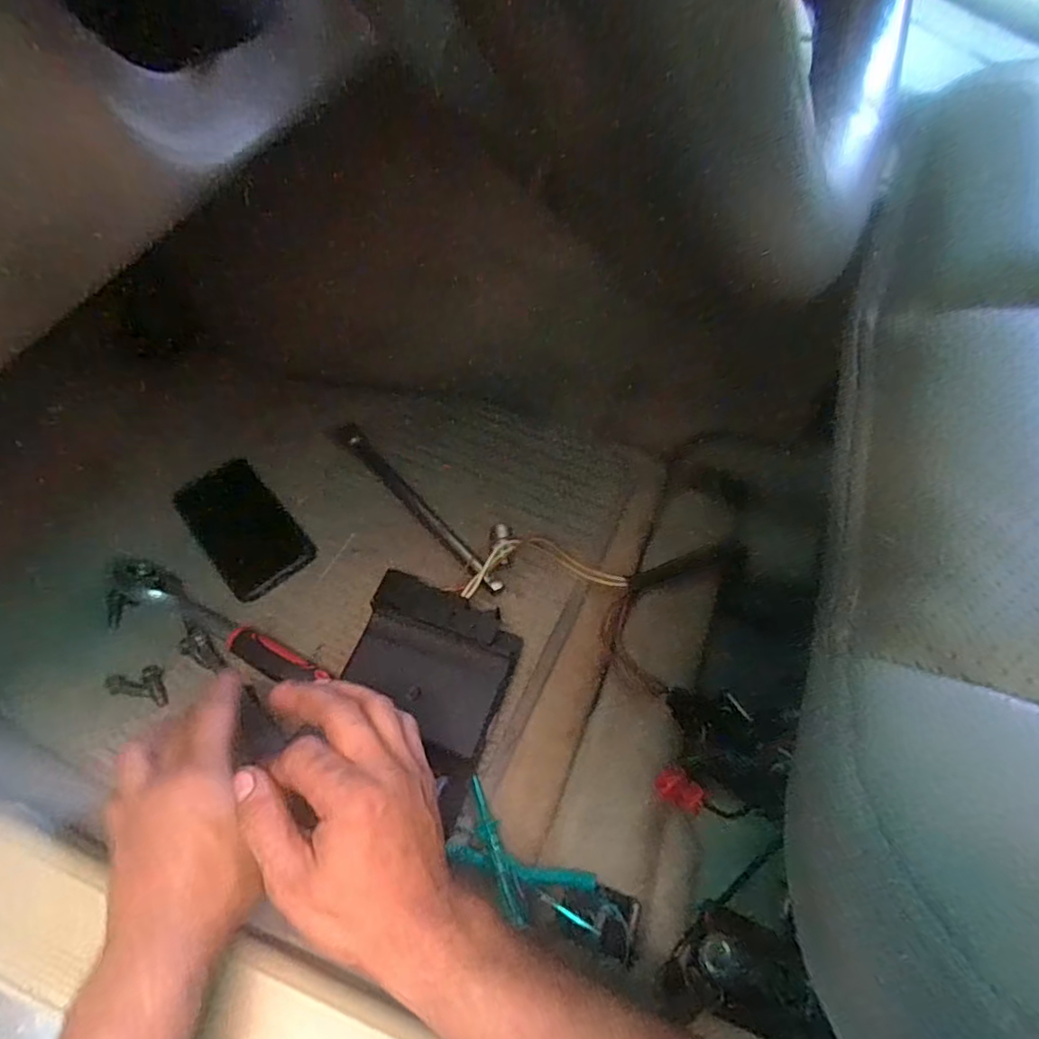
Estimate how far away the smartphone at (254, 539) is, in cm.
59.3
